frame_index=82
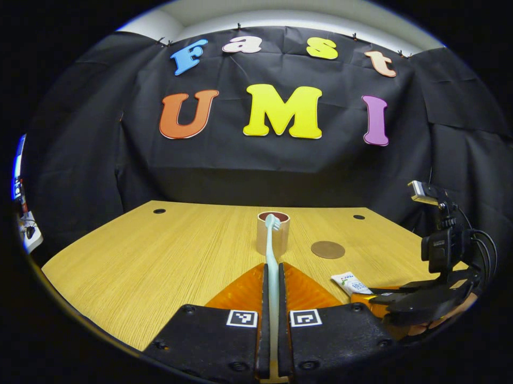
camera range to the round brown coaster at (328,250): 0.356 meters
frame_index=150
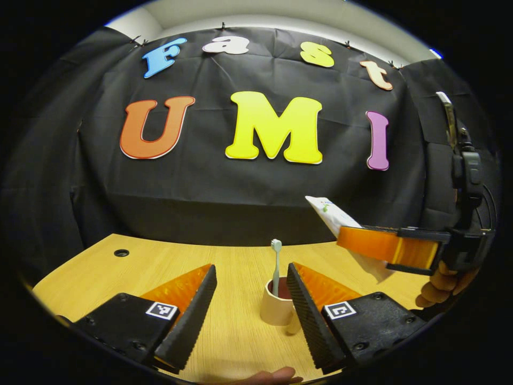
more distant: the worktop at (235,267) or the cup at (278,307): The worktop
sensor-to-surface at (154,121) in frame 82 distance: 0.618 meters
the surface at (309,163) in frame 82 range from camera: 0.633 meters
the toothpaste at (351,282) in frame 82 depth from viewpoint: 0.213 meters
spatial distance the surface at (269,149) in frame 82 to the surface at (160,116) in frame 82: 0.537 meters
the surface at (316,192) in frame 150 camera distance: 0.537 meters
